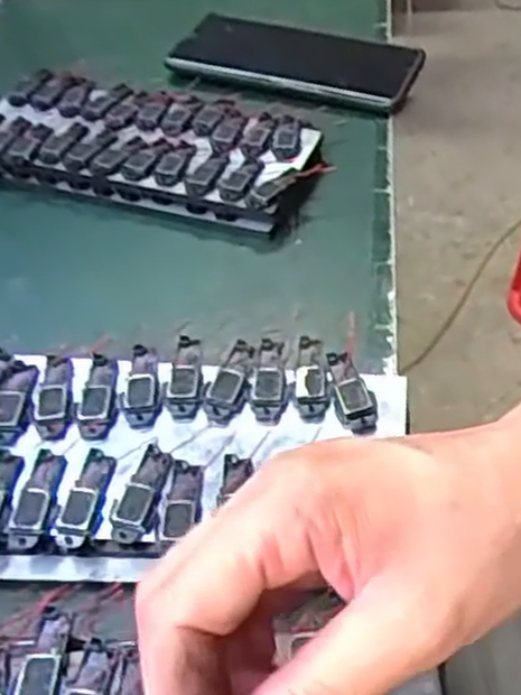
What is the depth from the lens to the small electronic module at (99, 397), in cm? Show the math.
Edges: (112, 359), (88, 440)
Actual size across the line of sight: about 3.5 cm
Size in pixels = sqrt((112 - 88)^2 + (440 - 359)^2) = 84 px
Focal length: about 850 px
Depth = focal length * actual size / size in pixels = 850 * 3.5 / 84 = 35.4 cm
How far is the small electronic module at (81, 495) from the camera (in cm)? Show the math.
Edges: (108, 455), (64, 551)
Actual size across the line of sight: about 4.1 cm
Size in pixels = sqrt((108 - 64)^2 + (551 - 455)^2) = 106 px
Depth = focal length * actual size / size in pixels = 850 * 4.1 / 106 = 32.9 cm
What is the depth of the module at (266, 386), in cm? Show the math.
Edges: (277, 340), (264, 423)
Actual size across the line of sight: about 3.5 cm
Size in pixels = sqrt((277 - 264)^2 + (423 - 340)^2) = 84 px
Depth = focal length * actual size / size in pixels = 850 * 3.5 / 84 = 35.4 cm
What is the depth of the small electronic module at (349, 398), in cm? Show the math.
Edges: (346, 352), (361, 434)
Actual size across the line of sight: about 3.5 cm
Size in pixels = sqrt((361 - 346)^2 + (434 - 352)^2) = 83 px
Depth = focal length * actual size / size in pixels = 850 * 3.5 / 83 = 35.8 cm
